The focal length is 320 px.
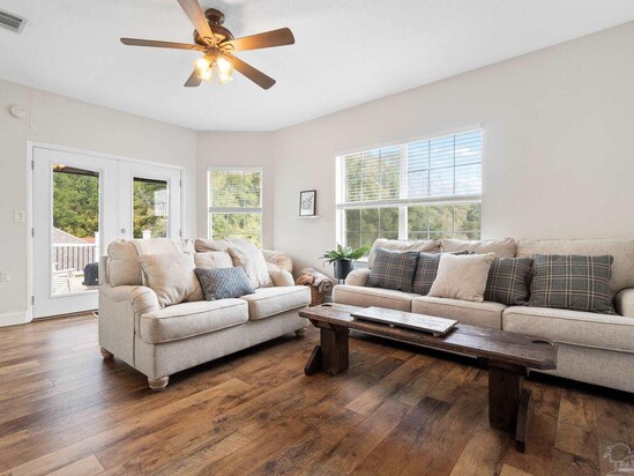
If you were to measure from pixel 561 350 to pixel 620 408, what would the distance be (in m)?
0.37

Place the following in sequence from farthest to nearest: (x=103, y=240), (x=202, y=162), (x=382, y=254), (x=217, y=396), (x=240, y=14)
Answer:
(x=202, y=162)
(x=103, y=240)
(x=382, y=254)
(x=240, y=14)
(x=217, y=396)

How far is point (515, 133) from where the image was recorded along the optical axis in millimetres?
3126

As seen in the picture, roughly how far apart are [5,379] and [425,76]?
4463 millimetres

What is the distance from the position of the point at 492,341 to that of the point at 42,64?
4.42 meters

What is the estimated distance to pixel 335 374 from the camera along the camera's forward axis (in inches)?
88.8

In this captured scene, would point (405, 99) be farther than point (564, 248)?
Yes

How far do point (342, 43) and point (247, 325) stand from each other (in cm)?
254

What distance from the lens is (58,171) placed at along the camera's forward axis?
3701 millimetres

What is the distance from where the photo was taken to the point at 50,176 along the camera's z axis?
3621 millimetres

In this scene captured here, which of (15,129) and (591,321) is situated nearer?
(591,321)

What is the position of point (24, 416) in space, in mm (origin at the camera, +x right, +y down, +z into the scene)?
(-1593, 971, 1639)

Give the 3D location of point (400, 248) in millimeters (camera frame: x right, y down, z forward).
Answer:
(876, 114, 3429)

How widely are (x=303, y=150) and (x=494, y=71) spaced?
2.51m

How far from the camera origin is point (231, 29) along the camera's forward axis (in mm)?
2546

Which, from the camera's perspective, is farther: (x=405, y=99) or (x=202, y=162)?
(x=202, y=162)

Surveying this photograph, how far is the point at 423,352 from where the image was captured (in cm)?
273

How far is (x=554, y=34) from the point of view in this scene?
109 inches

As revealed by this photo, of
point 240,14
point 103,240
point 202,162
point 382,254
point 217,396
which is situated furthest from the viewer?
point 202,162

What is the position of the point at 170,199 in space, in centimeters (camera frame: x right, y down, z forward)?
(-228, -60, 477)

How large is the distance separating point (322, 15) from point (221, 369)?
278cm

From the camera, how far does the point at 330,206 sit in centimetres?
445

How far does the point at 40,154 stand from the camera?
3.54 m
